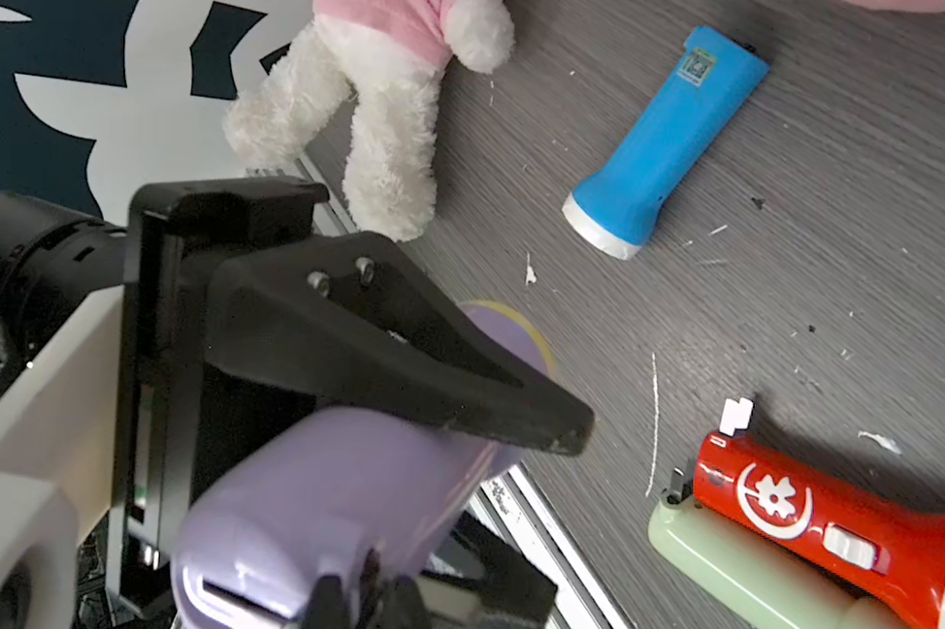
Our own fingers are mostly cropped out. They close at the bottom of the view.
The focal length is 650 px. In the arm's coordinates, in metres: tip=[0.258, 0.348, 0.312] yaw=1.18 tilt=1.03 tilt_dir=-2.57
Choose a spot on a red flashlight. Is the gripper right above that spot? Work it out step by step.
Red flashlight: at (941, 566)
Spot straight below the gripper: (384, 606)
Offset right in the picture ≈ 0.003 m
Offset up in the picture ≈ -0.055 m (measured in the arm's xy plane; from this camera angle, the point appears above the landing spot)
Picture right, in the arm's axes = (cos(yaw), sin(yaw)) = (cos(1.18), sin(1.18)) = (0.381, 0.925)
Picture up, in the arm's axes = (-sin(yaw), cos(yaw)) = (-0.925, 0.381)
Move = offset right * picture right + offset up * picture up = 0.003 * (0.381, 0.925) + (-0.055) * (-0.925, 0.381) = (0.052, -0.018) m
Goal = tip + move = (0.258, 0.348) + (0.052, -0.018) = (0.310, 0.330) m
Distance to move = sqrt(0.052^2 + (-0.018)^2) = 0.055 m
Lined up (within 0.02 m)? 0.055 >= 0.02, so no
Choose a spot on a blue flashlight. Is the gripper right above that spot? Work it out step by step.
Blue flashlight: at (611, 207)
Spot straight below the gripper: (384, 606)
Offset right in the picture ≈ -0.132 m (measured in the arm's xy plane; from this camera angle, the point appears right of the landing spot)
Offset up in the picture ≈ 0.078 m
Picture right, in the arm's axes = (cos(yaw), sin(yaw)) = (cos(1.18), sin(1.18)) = (0.381, 0.925)
Picture up, in the arm's axes = (-sin(yaw), cos(yaw)) = (-0.925, 0.381)
Move = offset right * picture right + offset up * picture up = -0.132 * (0.381, 0.925) + 0.078 * (-0.925, 0.381) = (-0.122, -0.092) m
Goal = tip + move = (0.258, 0.348) + (-0.122, -0.092) = (0.136, 0.256) m
Distance to move = sqrt((-0.122)^2 + (-0.092)^2) = 0.153 m
Lined up (within 0.02 m)? 0.153 >= 0.02, so no
